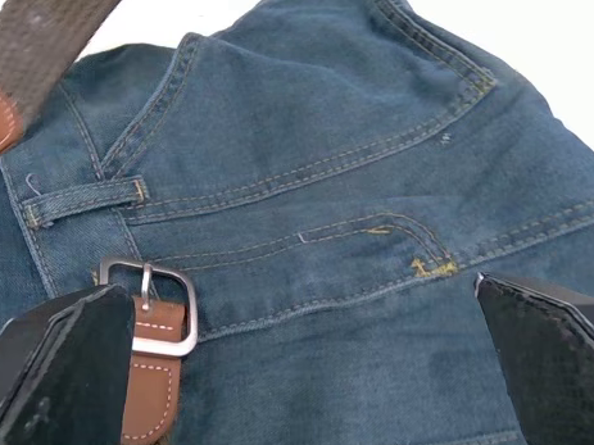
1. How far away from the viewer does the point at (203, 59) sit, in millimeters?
224
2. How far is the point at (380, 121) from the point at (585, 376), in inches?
6.7
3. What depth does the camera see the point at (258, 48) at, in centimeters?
24.3
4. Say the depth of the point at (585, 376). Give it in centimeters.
7.2
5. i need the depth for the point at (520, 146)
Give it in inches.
8.8
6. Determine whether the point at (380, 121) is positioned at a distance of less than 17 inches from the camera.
Yes
